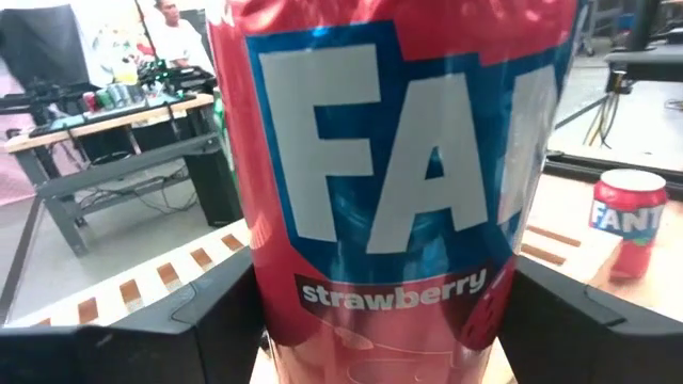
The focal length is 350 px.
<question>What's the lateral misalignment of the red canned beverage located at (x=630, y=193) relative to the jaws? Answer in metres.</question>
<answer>0.293 metres to the right, more or less.</answer>
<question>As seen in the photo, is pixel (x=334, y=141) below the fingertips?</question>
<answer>No.</answer>
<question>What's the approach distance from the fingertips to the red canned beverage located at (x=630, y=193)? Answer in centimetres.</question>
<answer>24.7 centimetres or so.</answer>
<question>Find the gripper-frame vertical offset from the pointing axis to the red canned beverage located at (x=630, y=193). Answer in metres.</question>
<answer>Move 0.067 metres down.</answer>
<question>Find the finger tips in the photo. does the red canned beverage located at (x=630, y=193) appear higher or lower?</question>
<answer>The red canned beverage located at (x=630, y=193) is higher in the photo.</answer>
